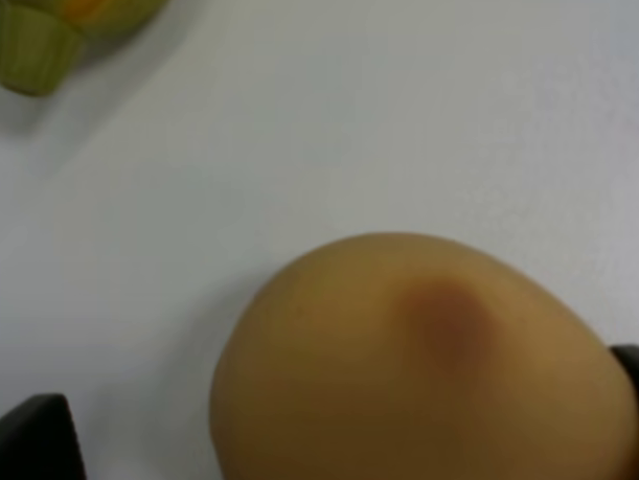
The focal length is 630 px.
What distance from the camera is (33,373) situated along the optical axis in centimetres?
14.7

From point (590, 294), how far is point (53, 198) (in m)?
0.129

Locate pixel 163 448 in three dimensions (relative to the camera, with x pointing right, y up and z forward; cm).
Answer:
(-3.4, -4.5, 14.0)

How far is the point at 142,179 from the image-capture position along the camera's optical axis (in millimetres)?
157

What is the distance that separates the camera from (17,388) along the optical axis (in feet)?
0.479

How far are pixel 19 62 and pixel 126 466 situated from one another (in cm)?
9.6

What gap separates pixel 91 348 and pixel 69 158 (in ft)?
0.159

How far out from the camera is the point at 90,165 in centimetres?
15.9

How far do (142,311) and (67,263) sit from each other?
0.023m

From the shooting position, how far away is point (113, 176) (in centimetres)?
15.8

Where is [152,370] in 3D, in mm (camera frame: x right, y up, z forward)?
(-38, -30, 145)

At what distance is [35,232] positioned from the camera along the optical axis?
0.511 feet

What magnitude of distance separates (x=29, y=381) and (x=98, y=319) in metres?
0.020

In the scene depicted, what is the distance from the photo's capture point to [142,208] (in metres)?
0.155

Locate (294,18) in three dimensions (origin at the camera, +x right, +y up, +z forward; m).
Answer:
(-0.007, 0.058, 0.167)

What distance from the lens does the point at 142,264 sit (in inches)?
5.97

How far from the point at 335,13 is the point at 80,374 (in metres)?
0.109

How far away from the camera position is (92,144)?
16.1cm
